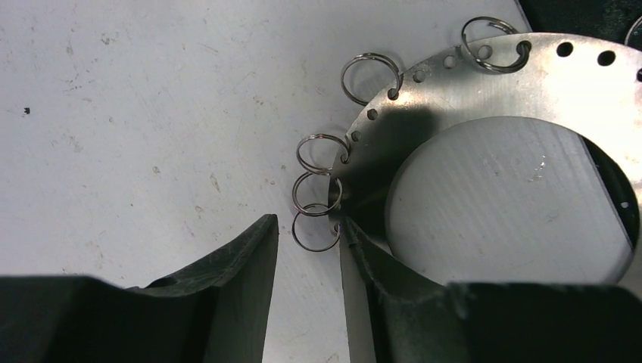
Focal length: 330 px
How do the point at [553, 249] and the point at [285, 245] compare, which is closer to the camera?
point at [553, 249]

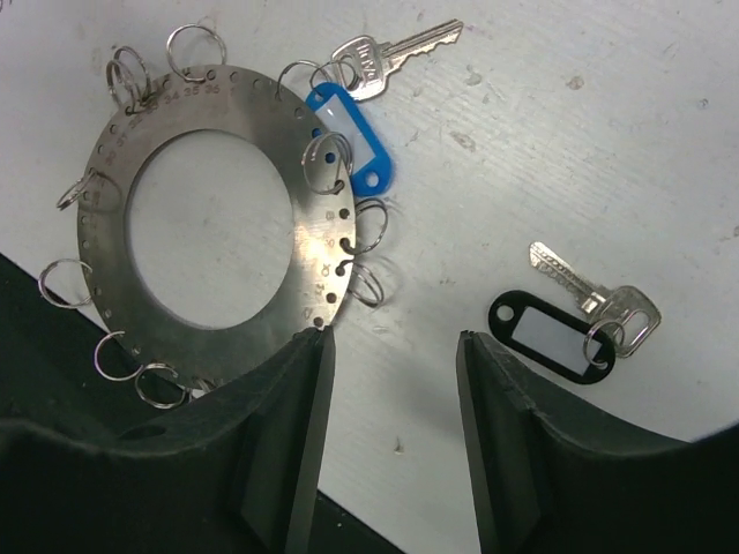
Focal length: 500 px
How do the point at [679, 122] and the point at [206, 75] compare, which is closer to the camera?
point at [679, 122]

